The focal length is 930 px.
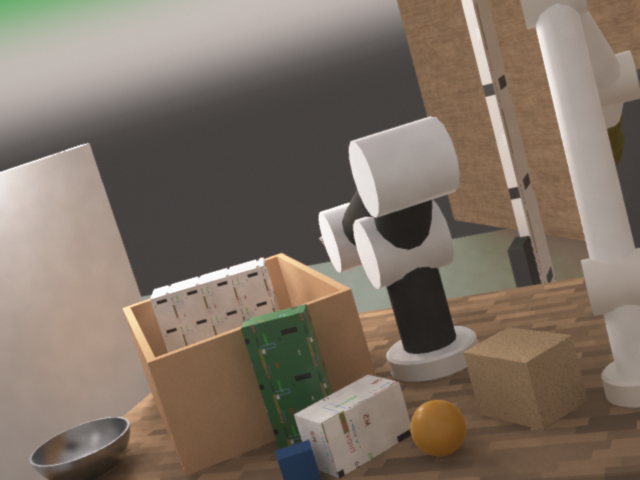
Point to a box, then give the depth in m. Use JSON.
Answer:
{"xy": [355, 424], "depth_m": 1.147}

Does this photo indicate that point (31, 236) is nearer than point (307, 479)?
No

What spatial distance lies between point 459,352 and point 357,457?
27.6cm

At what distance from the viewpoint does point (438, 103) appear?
19.965ft

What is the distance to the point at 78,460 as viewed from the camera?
130.6 centimetres

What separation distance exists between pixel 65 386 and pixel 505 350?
3.033 ft

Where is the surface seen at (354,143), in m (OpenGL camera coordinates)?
(0.046, 0.127, -1.223)

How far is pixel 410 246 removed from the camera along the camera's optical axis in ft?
4.33

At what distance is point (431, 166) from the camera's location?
1201 mm

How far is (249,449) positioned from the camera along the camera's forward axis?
129.7 cm

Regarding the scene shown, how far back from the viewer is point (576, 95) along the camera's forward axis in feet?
3.59

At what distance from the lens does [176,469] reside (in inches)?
51.42

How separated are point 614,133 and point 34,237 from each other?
1.04m

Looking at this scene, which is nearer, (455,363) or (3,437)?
(455,363)

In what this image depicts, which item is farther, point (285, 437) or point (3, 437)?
point (3, 437)

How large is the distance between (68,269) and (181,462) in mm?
645

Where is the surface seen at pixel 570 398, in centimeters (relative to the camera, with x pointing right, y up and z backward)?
(30.6, -19.4, -113.1)

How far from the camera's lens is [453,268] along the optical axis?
5241 mm
